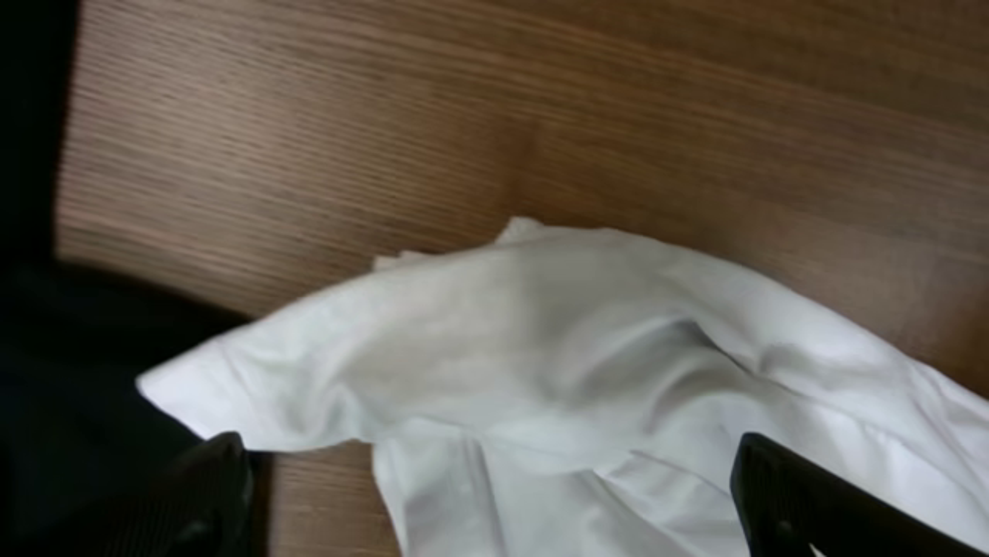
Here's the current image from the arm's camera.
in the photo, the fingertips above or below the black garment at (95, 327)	below
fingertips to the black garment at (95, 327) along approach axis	1.9 inches
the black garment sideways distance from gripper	left: 4.4 inches
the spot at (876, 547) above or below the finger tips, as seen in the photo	below
